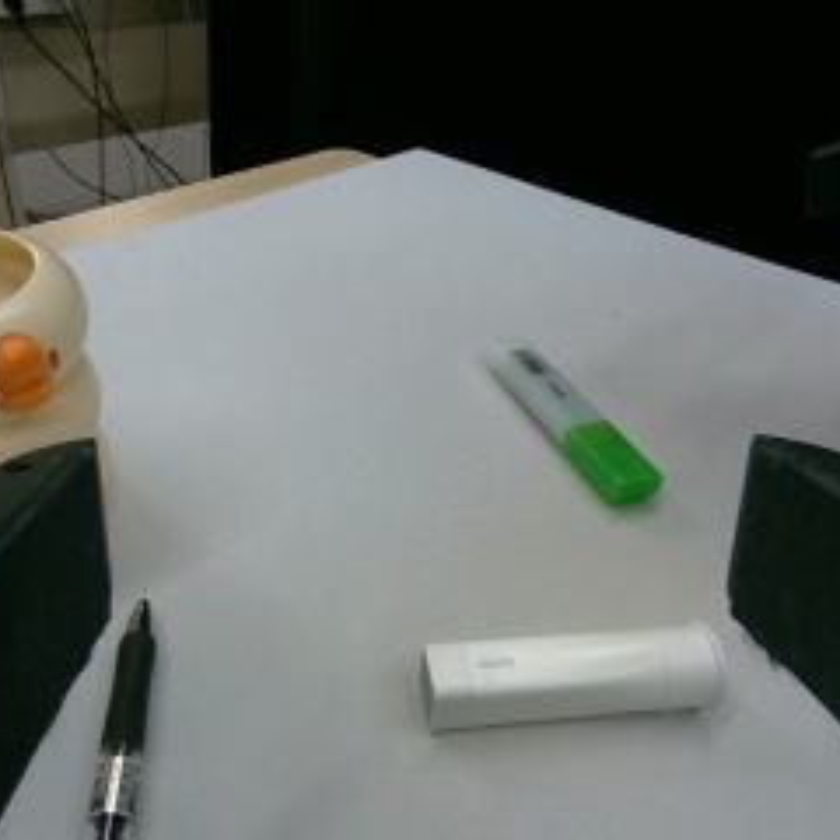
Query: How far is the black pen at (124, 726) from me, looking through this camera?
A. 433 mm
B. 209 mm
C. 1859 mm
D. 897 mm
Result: B
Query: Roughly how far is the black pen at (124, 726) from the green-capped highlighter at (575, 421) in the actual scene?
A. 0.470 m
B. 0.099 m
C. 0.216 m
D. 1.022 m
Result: C
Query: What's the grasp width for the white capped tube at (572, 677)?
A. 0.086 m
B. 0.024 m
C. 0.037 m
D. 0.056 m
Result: B
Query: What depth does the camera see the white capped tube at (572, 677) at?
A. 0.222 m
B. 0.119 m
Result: A
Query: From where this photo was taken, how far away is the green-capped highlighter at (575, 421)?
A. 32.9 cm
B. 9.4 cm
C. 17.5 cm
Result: A
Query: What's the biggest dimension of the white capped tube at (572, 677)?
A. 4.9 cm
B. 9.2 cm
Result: B
